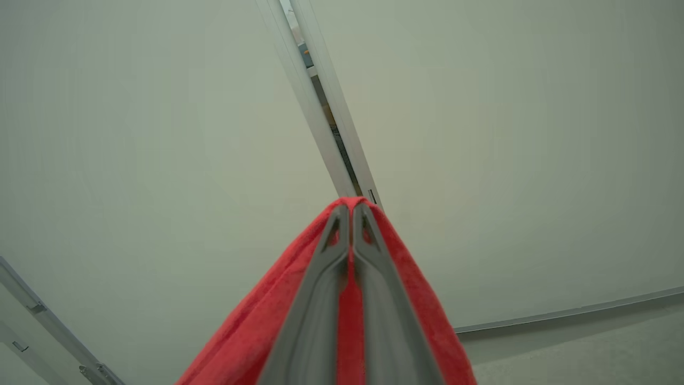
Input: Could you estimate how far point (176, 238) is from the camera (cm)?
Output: about 64.4 centimeters
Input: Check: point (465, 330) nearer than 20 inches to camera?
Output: no
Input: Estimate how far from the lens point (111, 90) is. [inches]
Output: about 21.0 inches
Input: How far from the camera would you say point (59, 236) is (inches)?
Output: about 26.3 inches
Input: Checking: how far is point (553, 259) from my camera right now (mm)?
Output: about 563 millimeters
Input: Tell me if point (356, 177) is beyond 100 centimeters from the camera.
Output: no
